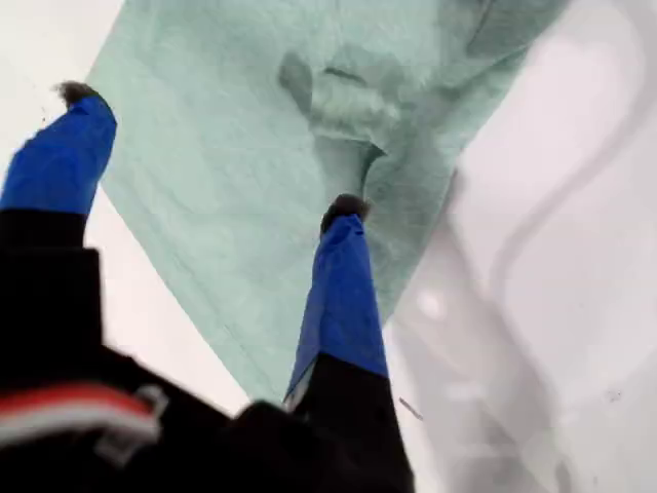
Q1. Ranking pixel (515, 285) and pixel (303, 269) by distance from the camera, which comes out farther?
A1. pixel (303, 269)

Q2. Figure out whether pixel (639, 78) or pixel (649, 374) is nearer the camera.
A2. pixel (639, 78)

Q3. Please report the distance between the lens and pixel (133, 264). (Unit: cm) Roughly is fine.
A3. 37

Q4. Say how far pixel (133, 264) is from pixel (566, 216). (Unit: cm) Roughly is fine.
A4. 29

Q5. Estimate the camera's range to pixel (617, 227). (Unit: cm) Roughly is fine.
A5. 22

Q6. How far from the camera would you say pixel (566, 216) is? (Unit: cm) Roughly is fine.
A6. 23

